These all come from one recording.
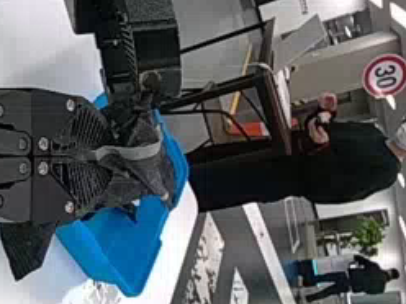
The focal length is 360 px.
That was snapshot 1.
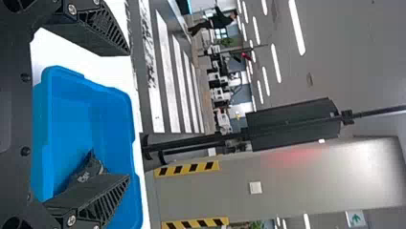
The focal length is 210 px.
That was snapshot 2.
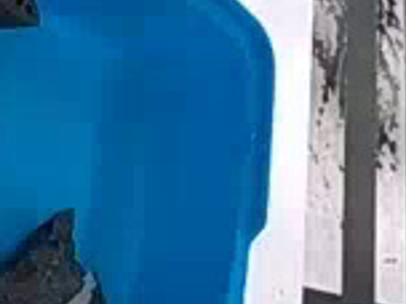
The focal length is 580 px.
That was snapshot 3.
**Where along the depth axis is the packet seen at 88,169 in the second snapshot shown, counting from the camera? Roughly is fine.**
~0.4 m

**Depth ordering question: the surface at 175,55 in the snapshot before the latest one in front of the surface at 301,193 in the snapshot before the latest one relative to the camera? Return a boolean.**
false

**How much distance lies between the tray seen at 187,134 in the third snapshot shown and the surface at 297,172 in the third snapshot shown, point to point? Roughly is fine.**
~0.2 m

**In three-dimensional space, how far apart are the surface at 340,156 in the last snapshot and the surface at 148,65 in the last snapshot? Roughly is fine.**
~2.1 m

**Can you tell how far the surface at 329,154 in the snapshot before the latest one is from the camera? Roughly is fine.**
~2.3 m

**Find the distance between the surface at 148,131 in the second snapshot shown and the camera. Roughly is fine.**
~2.6 m

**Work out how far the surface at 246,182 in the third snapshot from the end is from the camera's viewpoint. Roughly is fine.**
~1.5 m

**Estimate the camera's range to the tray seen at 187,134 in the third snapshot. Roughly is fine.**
~0.3 m

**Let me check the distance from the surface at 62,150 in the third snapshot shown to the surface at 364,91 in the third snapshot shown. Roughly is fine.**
~2.5 m

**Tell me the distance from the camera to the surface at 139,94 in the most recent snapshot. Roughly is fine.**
~0.4 m

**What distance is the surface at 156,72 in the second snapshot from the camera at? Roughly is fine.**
~3.2 m

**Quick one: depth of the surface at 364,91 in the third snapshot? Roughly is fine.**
~2.6 m

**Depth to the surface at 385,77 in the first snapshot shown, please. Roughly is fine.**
~3.4 m

